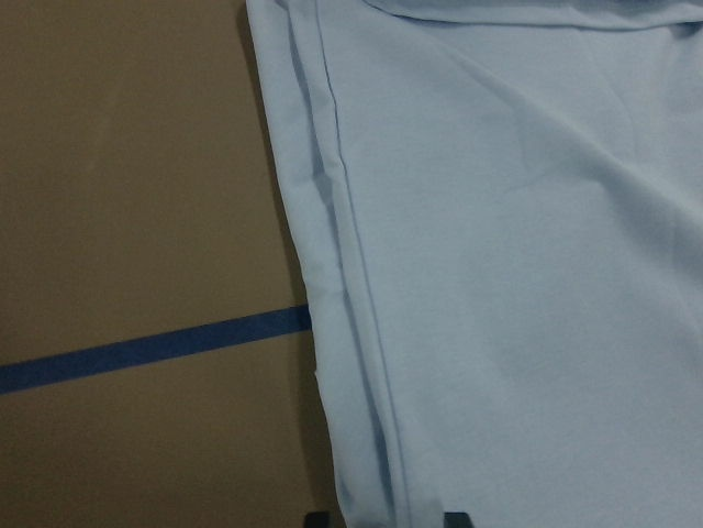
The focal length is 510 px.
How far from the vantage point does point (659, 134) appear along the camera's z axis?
0.798 feet

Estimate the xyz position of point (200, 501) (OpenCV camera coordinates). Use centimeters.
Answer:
(-5.1, 7.8, 17.0)

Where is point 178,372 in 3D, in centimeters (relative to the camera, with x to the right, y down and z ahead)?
(-6.3, 3.8, 18.5)

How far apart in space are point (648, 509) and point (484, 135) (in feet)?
0.529

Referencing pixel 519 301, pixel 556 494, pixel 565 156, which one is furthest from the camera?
pixel 565 156

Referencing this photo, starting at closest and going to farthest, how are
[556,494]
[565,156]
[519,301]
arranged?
[556,494] → [519,301] → [565,156]

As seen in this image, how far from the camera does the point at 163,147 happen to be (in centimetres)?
21.7

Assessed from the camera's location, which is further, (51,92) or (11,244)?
(51,92)

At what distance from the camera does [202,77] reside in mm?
231

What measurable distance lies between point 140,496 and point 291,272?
94 millimetres

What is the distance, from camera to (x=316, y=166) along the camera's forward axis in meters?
0.219

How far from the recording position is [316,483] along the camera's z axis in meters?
0.176

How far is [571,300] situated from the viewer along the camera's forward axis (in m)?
0.205

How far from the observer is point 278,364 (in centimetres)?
18.9

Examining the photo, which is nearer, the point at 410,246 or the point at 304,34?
the point at 410,246

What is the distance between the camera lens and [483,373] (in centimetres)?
19.3

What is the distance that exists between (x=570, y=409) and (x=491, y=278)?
57 millimetres

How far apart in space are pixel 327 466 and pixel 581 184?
0.527ft

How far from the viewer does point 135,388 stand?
0.594 feet

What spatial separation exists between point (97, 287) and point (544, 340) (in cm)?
17.2

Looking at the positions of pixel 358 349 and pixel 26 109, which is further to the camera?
pixel 26 109

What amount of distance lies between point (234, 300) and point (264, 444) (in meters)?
0.054

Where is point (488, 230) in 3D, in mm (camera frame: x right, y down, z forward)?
(57, -15, 214)
